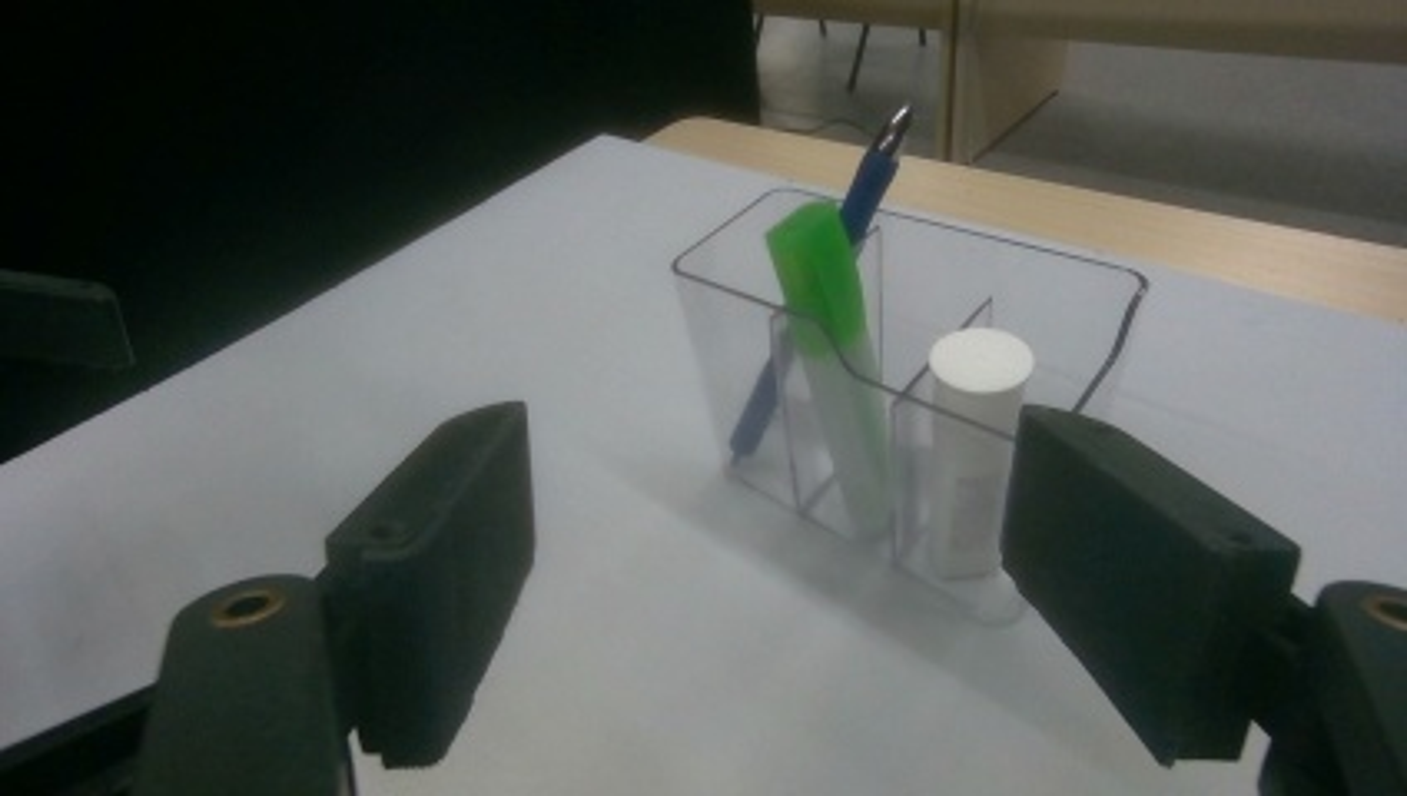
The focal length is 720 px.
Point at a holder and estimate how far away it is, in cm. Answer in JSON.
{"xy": [950, 276], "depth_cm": 23.6}
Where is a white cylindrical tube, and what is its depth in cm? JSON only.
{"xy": [980, 356], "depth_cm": 19.5}
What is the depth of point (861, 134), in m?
1.983
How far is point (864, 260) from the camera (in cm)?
24.7
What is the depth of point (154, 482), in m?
0.363
